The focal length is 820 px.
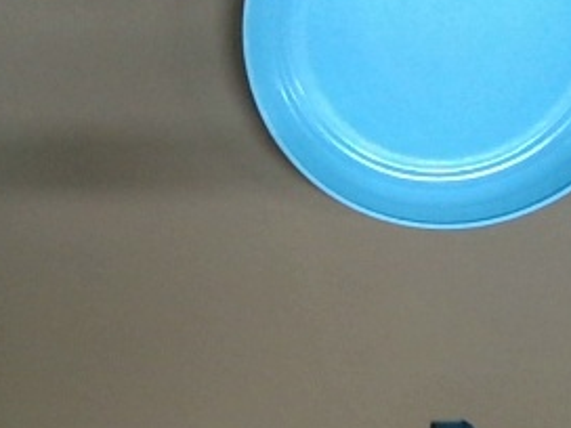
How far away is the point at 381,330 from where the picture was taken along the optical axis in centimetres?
46.1

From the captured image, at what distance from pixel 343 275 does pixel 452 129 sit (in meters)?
0.099

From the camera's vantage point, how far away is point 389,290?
451 mm

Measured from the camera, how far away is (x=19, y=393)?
472 mm

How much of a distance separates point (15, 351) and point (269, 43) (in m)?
0.230

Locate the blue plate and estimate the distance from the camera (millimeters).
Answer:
[462, 15], 386 millimeters

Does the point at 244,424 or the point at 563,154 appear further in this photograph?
the point at 244,424

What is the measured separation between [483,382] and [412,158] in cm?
14.8

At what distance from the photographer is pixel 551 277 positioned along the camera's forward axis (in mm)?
451

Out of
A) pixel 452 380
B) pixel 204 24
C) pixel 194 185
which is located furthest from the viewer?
pixel 452 380

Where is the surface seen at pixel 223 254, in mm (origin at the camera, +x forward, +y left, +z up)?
(439, 34, -21)

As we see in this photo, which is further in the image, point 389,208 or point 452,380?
point 452,380

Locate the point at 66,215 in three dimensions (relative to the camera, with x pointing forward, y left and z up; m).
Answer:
(0.427, 0.116, 0.000)

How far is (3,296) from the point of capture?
1.462 ft

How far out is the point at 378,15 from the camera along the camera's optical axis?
15.14 inches

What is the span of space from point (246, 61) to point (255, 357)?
17.8 centimetres

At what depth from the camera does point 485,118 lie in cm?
40.7

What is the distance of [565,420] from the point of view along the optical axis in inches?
19.27
